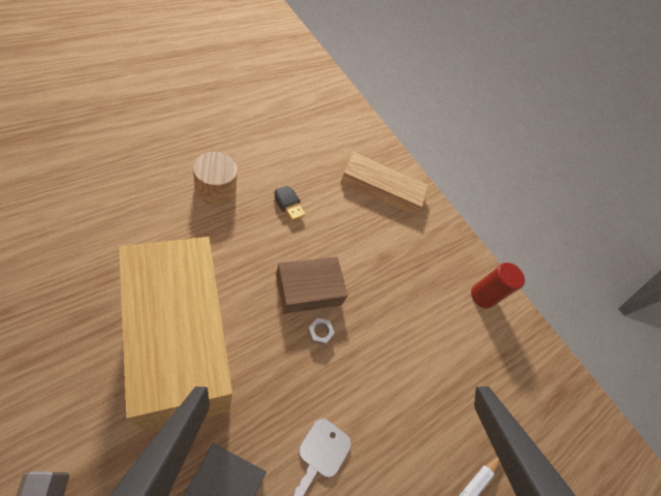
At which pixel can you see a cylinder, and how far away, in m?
[498,285], 0.308 m

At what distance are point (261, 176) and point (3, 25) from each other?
26.3 centimetres

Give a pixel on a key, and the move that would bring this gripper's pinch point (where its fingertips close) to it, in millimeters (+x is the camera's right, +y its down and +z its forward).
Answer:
(322, 452), offset (-9, 67, 92)

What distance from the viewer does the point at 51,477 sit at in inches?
8.17

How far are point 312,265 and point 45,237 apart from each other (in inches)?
7.14

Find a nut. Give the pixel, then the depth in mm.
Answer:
(323, 324), 293 mm

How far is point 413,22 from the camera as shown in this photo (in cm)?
220.3

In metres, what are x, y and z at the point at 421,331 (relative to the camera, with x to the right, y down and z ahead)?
(0.070, 0.064, 0.314)

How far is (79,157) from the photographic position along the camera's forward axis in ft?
1.049

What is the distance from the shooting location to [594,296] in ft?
5.107

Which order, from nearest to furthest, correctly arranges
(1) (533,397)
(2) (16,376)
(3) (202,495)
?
(3) (202,495), (2) (16,376), (1) (533,397)

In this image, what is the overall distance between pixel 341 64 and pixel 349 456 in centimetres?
189.1

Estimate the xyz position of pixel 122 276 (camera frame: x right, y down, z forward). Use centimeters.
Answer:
(-11.0, 1.5, 22.1)

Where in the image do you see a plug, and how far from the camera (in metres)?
(289, 203), 0.332 metres

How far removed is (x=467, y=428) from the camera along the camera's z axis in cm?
28.5

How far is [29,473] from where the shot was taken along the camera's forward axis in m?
0.207

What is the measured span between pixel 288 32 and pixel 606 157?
211.8 cm

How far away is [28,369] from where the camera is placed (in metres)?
0.244

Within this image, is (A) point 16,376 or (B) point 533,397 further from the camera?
(B) point 533,397

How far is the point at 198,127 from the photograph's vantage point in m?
0.361

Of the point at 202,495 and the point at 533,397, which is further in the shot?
the point at 533,397

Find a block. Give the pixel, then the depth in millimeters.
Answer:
(225,475), 222 millimeters
